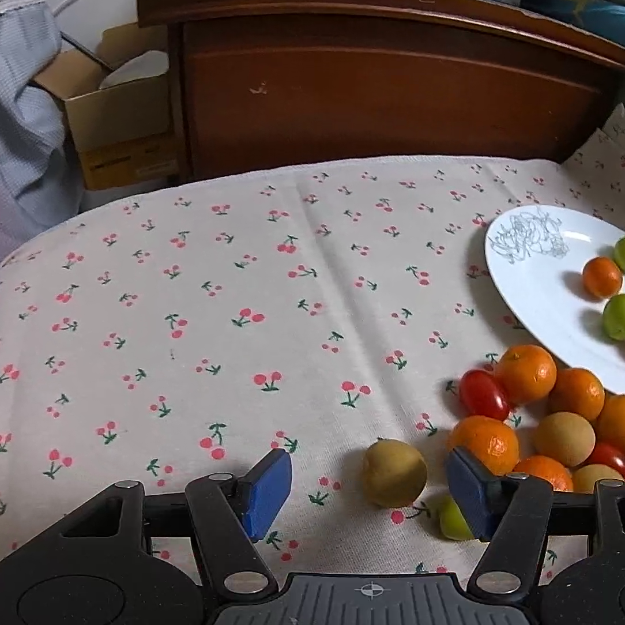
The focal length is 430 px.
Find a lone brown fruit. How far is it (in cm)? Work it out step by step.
Location: (393, 473)
Endpoints: (394, 439), (394, 508)
Size in pixels = 508 − 439 = 69 px
Real size ≈ 2.9 cm
Distance from the camera = focal length × real size / size in pixels = 430 × 2.9 / 69 = 18.1 cm
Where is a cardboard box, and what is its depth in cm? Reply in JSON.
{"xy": [113, 123], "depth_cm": 36.7}
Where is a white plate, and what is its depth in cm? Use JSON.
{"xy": [540, 313], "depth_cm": 25.6}
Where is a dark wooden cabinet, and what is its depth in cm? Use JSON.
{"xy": [390, 88], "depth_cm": 32.9}
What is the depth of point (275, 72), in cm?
29.0
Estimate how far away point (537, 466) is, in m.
0.174
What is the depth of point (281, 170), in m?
0.329
